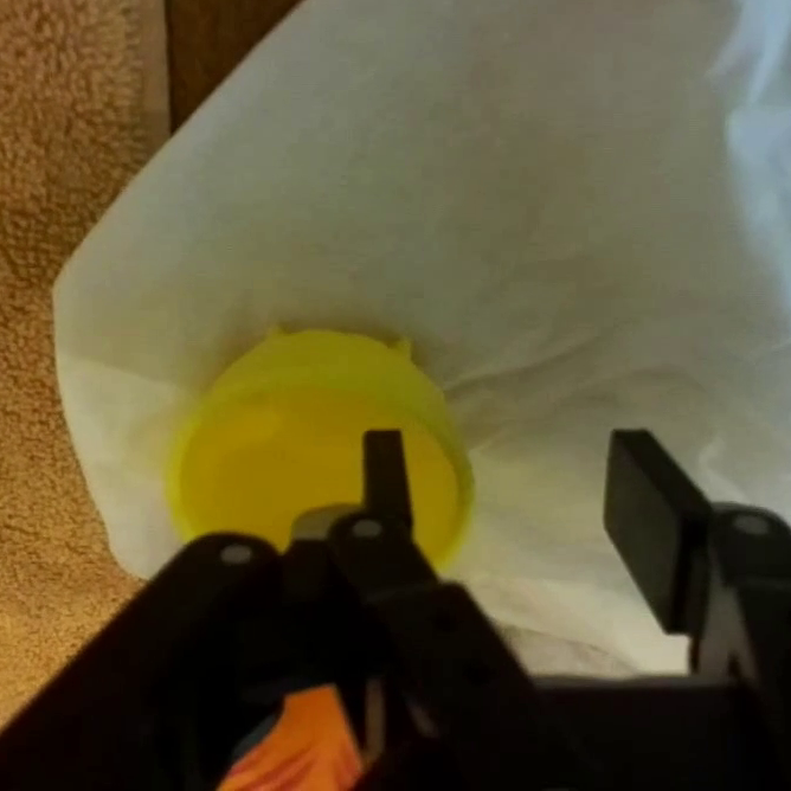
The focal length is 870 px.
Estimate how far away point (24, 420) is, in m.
0.203
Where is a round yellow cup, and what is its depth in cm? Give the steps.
Location: (264, 460)
Endpoints: (178, 428), (466, 457)
Apparent size = √((466 - 178)² + (457 - 428)²) = 289 px
Physical size ≈ 5.5 cm
Depth = focal length · physical size / apparent size = 870 · 5.5 / 289 = 16.6 cm
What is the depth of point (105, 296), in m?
0.171
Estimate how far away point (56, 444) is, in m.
0.206
